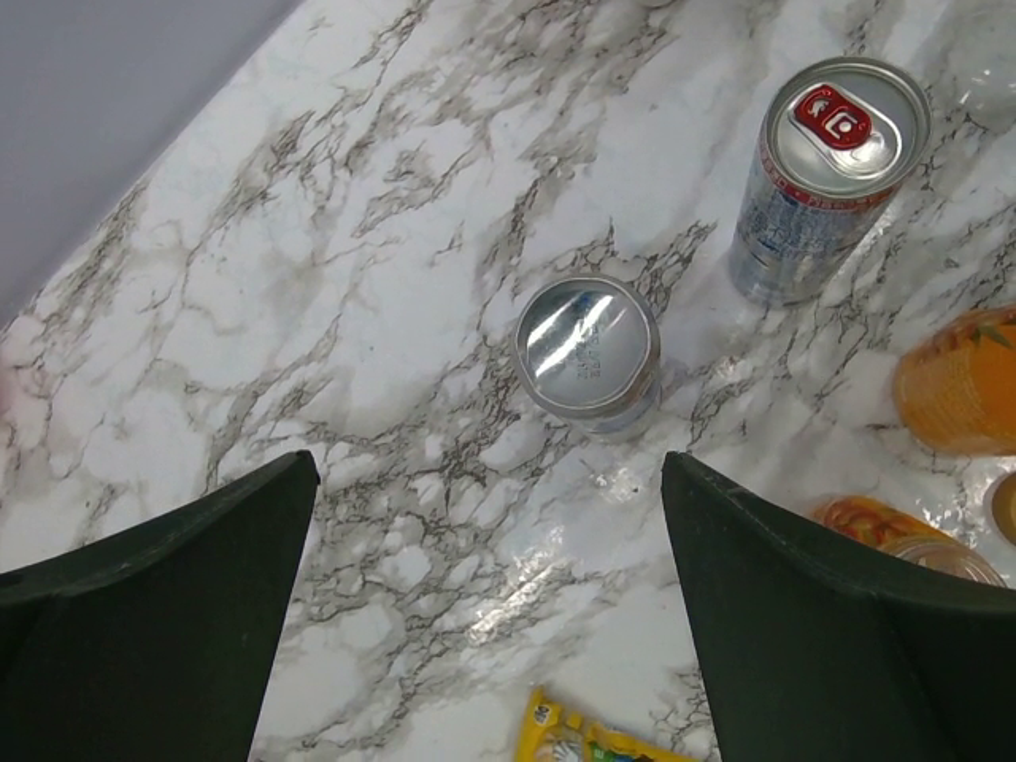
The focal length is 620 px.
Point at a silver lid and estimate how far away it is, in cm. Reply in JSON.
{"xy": [588, 337], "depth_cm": 21.2}
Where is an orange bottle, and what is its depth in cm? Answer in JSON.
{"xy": [954, 384], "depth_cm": 24.7}
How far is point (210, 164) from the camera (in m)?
0.437
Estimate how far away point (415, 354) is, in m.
0.376
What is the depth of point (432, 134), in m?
0.397
